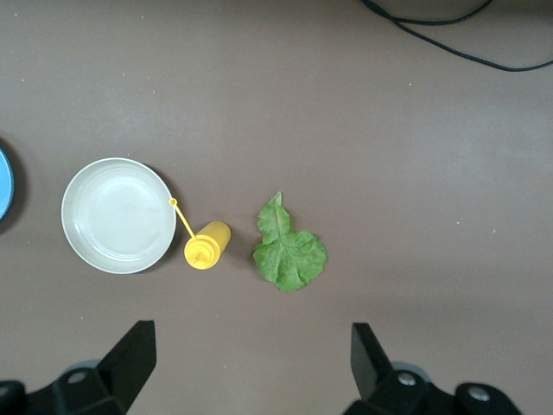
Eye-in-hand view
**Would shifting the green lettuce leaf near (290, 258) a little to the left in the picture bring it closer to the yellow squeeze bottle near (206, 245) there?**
Yes.

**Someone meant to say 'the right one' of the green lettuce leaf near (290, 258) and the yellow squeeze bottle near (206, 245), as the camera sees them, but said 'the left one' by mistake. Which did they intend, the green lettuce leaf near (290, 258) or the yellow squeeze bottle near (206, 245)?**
The green lettuce leaf.

